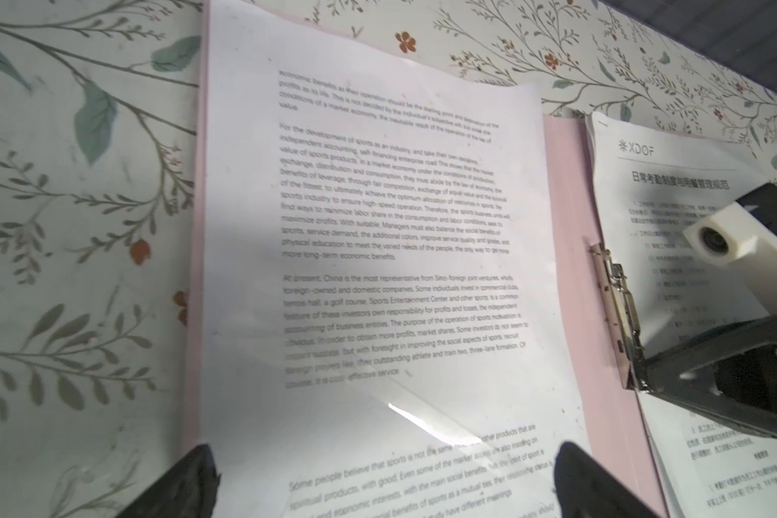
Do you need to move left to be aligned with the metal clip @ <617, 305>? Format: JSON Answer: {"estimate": false}
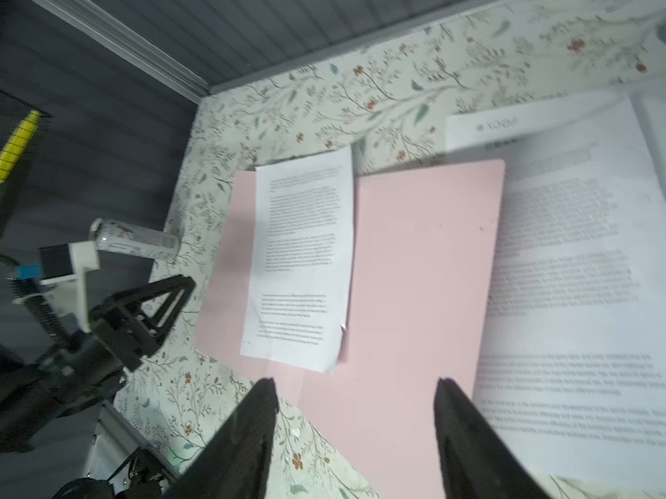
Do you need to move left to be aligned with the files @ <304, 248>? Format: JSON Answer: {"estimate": true}
